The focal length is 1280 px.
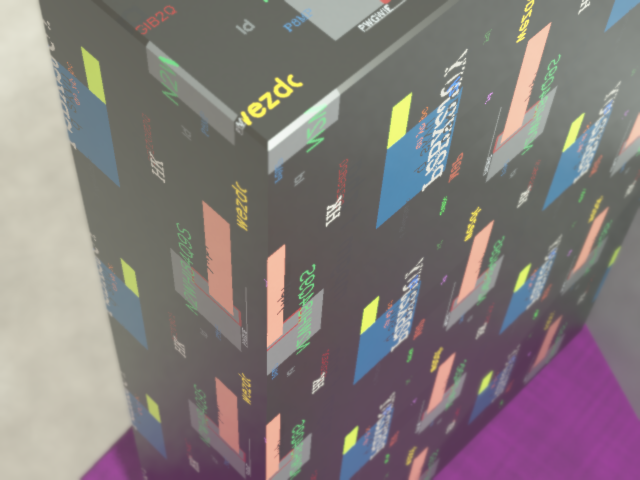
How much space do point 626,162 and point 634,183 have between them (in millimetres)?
29

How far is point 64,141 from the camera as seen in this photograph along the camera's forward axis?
64.79 inches

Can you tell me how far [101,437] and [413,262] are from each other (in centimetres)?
121.3

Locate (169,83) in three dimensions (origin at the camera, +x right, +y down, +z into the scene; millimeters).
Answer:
(-23, -24, 197)

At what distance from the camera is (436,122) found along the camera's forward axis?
0.754 feet

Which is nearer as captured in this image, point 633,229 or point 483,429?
point 633,229

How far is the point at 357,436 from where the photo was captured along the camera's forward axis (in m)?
0.34

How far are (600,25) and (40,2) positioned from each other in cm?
11.6

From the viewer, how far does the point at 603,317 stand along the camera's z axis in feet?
1.60

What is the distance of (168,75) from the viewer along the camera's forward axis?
19.5 cm

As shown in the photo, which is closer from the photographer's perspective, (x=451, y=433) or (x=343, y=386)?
(x=343, y=386)

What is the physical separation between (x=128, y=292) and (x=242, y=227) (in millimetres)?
82

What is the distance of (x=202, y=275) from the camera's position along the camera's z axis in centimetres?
24.2

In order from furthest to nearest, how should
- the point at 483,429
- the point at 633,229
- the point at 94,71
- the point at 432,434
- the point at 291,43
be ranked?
the point at 483,429 > the point at 633,229 > the point at 432,434 > the point at 94,71 > the point at 291,43

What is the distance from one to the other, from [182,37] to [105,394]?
1307mm

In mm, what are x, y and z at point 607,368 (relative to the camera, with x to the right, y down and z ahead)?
(111, 50, 494)

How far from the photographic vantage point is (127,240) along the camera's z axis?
26.3cm

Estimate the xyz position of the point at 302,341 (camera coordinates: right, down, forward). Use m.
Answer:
(-0.003, 0.020, 0.253)

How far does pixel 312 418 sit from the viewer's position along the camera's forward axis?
295mm

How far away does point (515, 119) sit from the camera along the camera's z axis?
10.36 inches

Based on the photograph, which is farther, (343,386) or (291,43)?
(343,386)

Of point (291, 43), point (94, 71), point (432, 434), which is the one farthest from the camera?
point (432, 434)

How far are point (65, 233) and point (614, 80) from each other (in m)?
1.33
